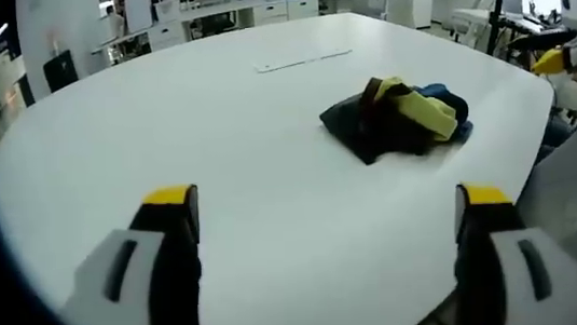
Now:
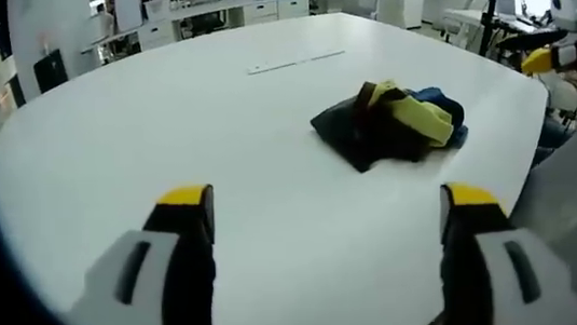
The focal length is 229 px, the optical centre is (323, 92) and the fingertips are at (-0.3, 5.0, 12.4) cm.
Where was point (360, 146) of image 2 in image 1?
[366, 139]
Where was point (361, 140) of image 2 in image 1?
[366, 133]
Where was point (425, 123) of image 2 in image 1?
[429, 118]
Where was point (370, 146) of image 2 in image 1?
[376, 139]
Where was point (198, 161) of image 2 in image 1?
[206, 157]
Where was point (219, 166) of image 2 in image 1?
[223, 164]
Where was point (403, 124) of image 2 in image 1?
[408, 118]
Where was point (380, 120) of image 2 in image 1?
[385, 114]
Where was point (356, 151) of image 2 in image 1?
[362, 144]
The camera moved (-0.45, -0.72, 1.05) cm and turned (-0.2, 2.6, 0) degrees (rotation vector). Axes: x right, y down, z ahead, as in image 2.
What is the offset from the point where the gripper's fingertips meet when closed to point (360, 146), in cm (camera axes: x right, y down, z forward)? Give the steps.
Match in image 1: (366, 139)
Lens distortion: small
With the camera's turn undone = (366, 139) rotated by (0.2, -2.6, 0) degrees = (355, 138)
Parallax in y = 138 - 146 = -8 px, too small to triangulate
Estimated depth ~ 29.8 cm
Right of the camera ~ 4.9 cm
Down from the camera ~ 7.2 cm
Offset = (right, down, depth) - fingertips = (4.9, 7.2, 29.8) - (-0.3, 5.0, 12.4) = (5.2, 2.2, 17.4) cm
Between the fingers? no
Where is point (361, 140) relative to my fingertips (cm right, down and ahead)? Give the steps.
Match in image 1: (366, 133)
Lens distortion: small
With the camera's turn undone = (366, 133) rotated by (0.2, -2.6, 0) degrees = (355, 132)
Parallax in y = 132 - 140 = -8 px, too small to triangulate
Estimated depth ~ 29.9 cm
Right of the camera = (x - centre x) * depth / focal length = (361 - 323) * 29.9 / 229 = 5.0 cm
Down from the camera = (y - centre y) * depth / focal length = (140 - 92) * 29.9 / 229 = 6.3 cm
Offset = (right, down, depth) - fingertips = (5.0, 6.3, 29.9) - (-0.3, 5.0, 12.4) = (5.3, 1.3, 17.5) cm
Between the fingers? no
